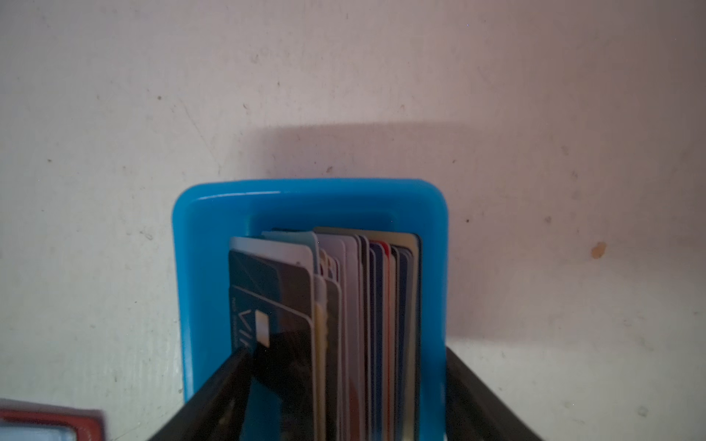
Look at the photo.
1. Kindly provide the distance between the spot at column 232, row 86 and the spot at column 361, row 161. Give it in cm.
7.4 cm
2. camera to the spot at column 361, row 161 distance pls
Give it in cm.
12.2 cm
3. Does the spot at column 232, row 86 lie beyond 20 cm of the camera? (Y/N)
N
